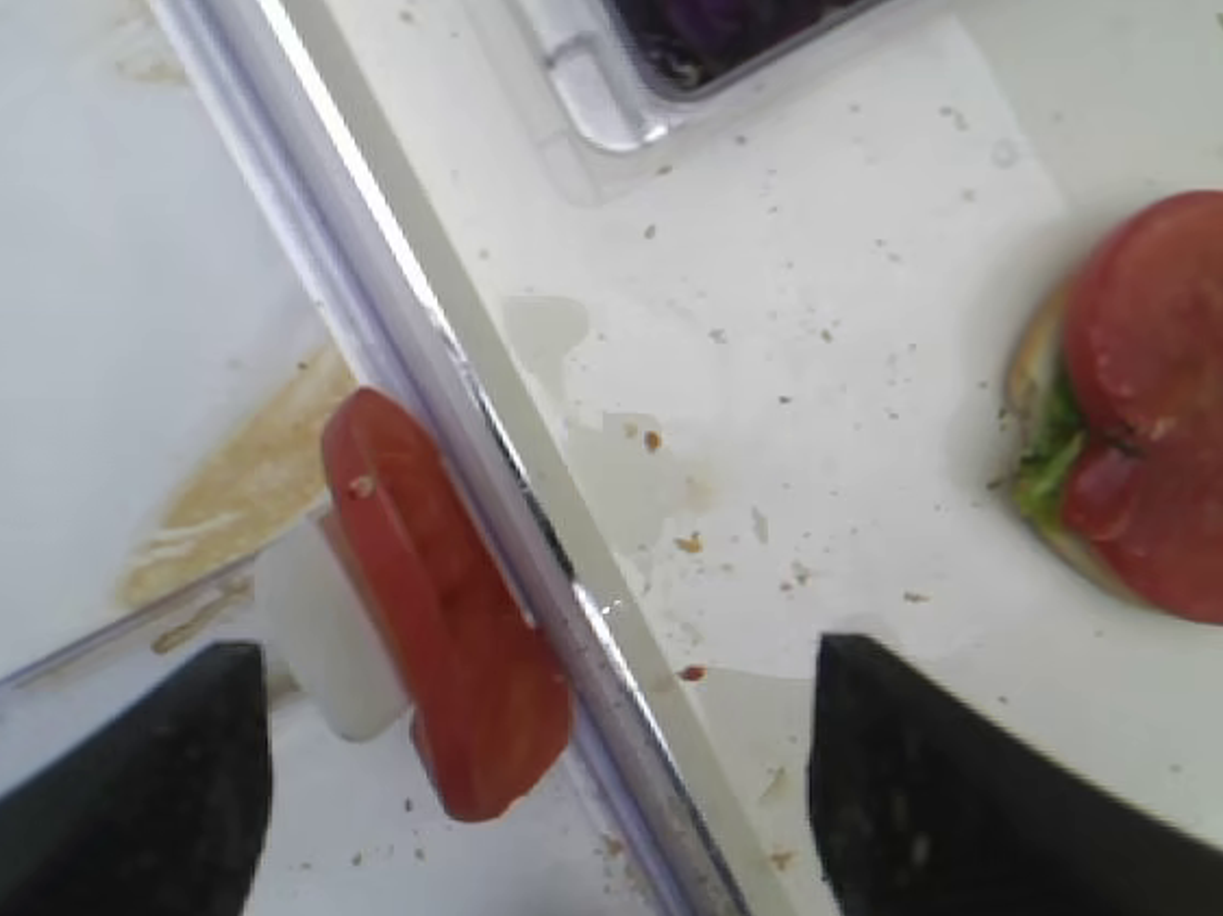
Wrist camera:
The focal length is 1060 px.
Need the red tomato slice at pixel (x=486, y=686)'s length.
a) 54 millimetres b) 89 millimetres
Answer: b
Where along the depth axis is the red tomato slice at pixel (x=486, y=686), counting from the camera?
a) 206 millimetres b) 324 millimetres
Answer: a
